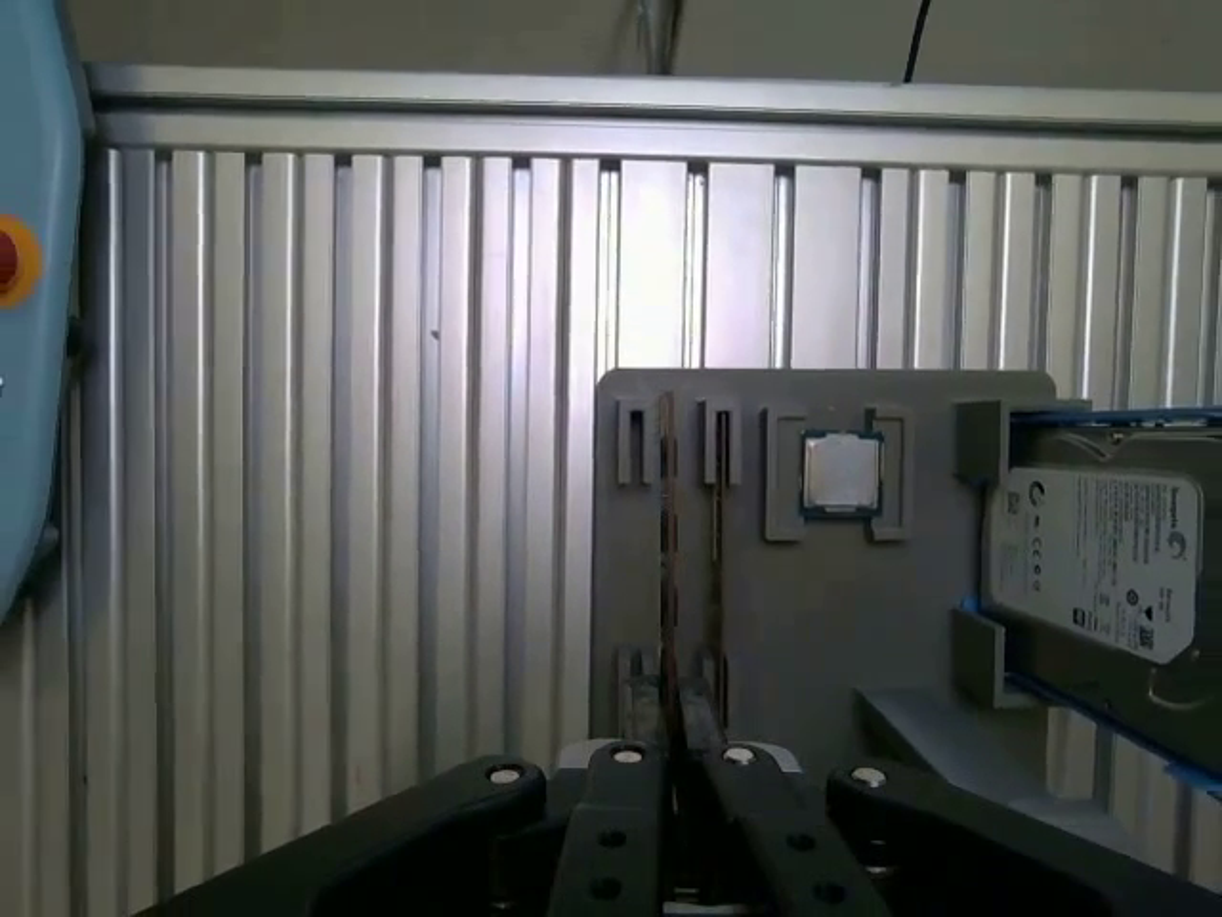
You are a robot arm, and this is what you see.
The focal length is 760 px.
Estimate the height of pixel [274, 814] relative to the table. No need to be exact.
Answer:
0 in
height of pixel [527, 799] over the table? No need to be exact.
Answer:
9 in
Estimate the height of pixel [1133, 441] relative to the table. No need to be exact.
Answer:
4 in
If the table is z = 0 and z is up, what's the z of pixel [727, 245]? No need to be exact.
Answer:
0 in
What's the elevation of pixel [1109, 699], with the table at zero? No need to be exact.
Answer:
4 in
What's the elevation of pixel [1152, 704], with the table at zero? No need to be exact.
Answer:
4 in
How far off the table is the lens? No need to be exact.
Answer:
13 in
